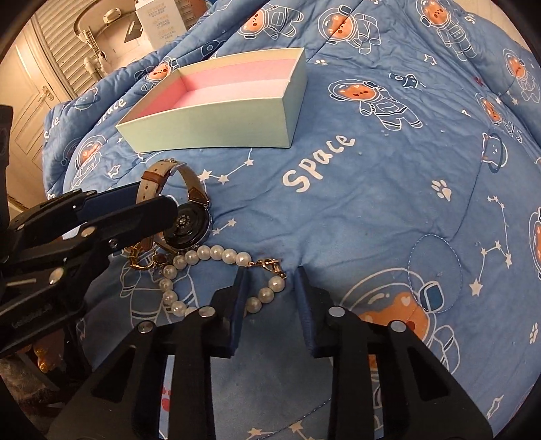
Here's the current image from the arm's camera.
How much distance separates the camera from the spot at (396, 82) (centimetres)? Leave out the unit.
20.7

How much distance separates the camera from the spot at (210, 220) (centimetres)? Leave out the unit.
14.6

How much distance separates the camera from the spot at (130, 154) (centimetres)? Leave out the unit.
21.8

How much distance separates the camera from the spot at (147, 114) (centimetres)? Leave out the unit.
21.9

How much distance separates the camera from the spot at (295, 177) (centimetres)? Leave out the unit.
15.1

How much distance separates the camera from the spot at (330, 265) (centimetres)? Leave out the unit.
11.6

